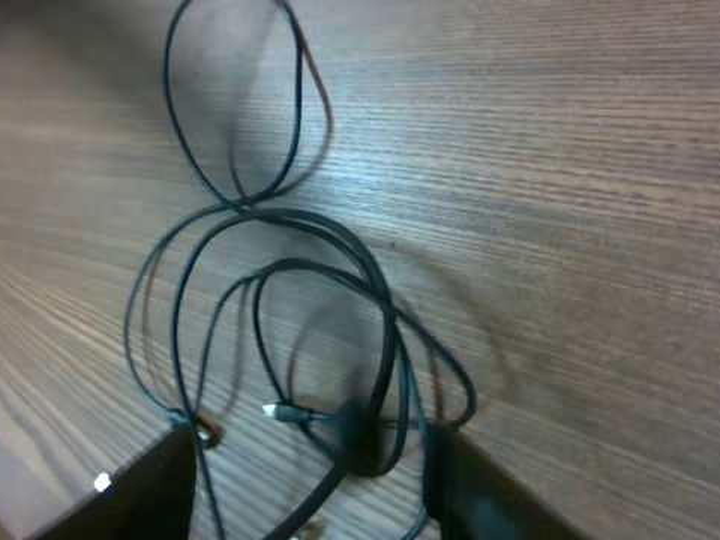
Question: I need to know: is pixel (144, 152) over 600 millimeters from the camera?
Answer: No

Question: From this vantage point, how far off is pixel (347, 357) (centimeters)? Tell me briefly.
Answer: Measured from the camera, pixel (347, 357) is 23.7 centimeters away.

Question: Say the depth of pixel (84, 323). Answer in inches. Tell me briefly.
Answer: From the viewpoint of this photo, pixel (84, 323) is 13.8 inches away.

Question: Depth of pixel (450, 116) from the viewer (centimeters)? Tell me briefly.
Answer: Seen from the camera, pixel (450, 116) lies at a depth of 22.2 centimeters.

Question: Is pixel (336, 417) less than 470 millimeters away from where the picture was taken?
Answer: Yes

